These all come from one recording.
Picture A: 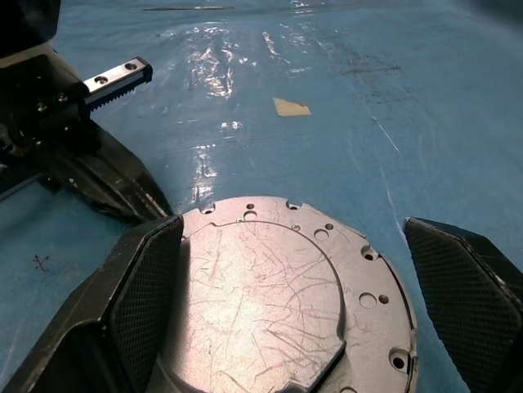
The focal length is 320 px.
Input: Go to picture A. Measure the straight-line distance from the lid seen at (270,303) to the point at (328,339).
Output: 1.8 centimetres
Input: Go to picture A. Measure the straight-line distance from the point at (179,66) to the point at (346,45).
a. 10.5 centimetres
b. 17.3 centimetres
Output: b. 17.3 centimetres
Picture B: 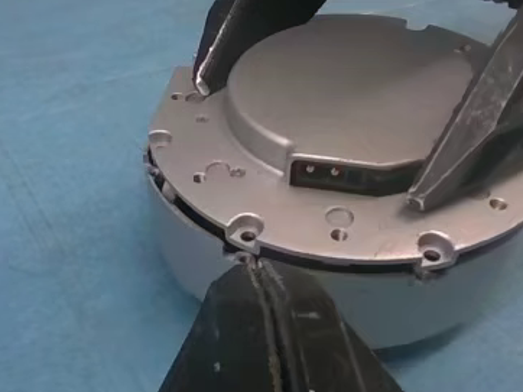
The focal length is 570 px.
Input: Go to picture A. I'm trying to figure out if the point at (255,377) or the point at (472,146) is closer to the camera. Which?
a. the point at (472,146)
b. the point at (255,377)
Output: b. the point at (255,377)
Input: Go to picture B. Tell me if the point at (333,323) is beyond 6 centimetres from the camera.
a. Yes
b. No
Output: a. Yes
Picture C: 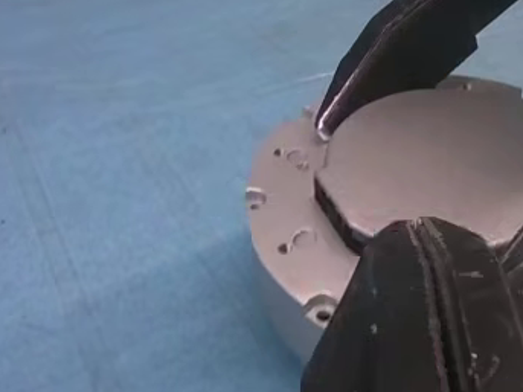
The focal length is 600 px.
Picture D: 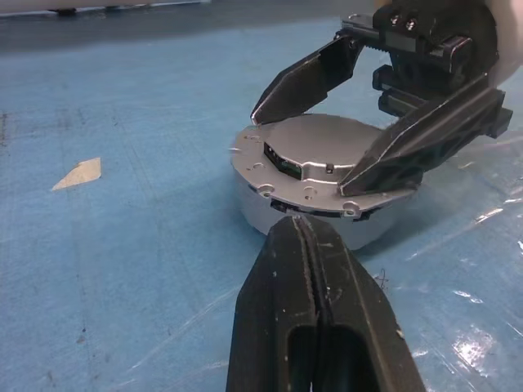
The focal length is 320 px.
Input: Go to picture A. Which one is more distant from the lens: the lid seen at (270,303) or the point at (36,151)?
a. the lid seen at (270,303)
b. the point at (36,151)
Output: b. the point at (36,151)
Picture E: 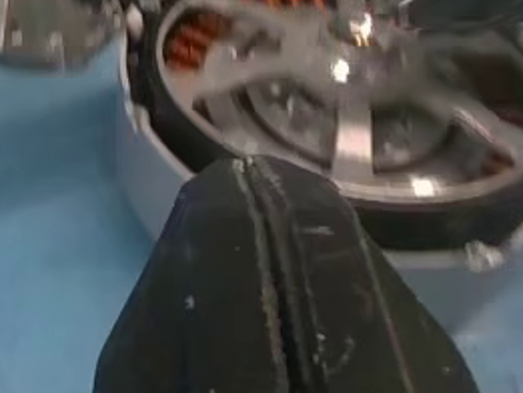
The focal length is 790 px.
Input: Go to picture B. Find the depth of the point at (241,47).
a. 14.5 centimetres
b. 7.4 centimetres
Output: a. 14.5 centimetres
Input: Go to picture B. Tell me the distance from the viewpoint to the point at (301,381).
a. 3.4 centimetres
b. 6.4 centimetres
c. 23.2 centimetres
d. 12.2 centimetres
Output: b. 6.4 centimetres
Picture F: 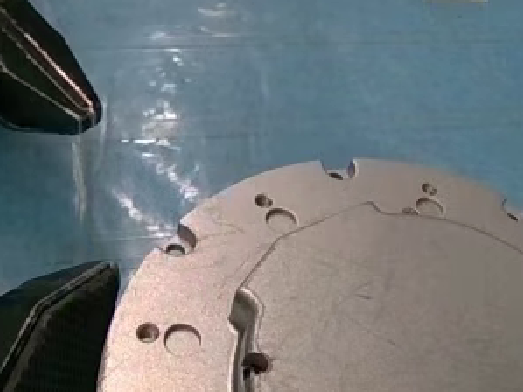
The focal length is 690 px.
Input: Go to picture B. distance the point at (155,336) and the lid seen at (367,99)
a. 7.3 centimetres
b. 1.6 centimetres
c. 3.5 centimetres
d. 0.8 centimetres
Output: a. 7.3 centimetres
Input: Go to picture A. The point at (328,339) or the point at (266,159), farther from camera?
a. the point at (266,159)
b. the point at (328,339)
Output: a. the point at (266,159)
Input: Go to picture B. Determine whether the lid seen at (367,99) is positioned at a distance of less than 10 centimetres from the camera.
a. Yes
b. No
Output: b. No
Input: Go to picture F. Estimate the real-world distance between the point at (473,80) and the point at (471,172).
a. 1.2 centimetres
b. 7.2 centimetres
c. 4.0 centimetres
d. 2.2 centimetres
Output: c. 4.0 centimetres
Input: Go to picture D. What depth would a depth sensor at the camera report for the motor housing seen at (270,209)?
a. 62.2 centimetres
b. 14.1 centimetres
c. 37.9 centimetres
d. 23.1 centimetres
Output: b. 14.1 centimetres
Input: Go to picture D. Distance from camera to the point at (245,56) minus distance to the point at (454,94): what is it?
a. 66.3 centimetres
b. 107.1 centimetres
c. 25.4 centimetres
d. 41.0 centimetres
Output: c. 25.4 centimetres
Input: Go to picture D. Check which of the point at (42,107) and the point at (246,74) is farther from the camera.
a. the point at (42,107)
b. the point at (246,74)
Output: b. the point at (246,74)
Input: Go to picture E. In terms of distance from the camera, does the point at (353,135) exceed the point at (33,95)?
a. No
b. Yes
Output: a. No
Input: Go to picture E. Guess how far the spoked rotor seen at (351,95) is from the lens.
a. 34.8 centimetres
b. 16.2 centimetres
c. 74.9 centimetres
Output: b. 16.2 centimetres
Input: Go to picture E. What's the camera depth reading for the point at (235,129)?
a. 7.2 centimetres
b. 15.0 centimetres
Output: b. 15.0 centimetres
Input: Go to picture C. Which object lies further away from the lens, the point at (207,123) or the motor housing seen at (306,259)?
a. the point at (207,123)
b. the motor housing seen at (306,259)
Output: a. the point at (207,123)
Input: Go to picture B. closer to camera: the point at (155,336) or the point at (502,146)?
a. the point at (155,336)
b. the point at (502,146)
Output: b. the point at (502,146)
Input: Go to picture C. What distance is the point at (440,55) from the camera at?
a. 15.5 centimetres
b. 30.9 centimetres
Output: a. 15.5 centimetres
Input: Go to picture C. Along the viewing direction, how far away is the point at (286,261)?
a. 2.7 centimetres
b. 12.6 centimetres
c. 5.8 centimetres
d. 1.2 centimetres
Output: b. 12.6 centimetres
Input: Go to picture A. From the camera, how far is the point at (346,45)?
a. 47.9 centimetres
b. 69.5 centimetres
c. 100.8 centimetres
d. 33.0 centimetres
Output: d. 33.0 centimetres
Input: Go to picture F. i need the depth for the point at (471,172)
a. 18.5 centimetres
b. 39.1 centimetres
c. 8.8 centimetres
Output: a. 18.5 centimetres
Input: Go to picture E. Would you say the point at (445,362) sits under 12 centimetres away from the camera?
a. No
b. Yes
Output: b. Yes
